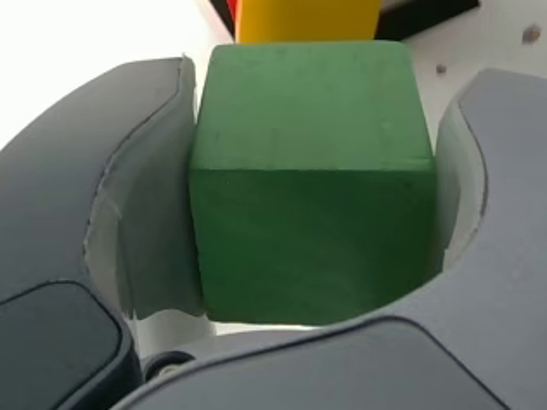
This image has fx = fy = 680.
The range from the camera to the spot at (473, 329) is six centimetres.
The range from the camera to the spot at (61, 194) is eight centimetres.
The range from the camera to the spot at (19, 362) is seven centimetres.
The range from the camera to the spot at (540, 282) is seven centimetres.
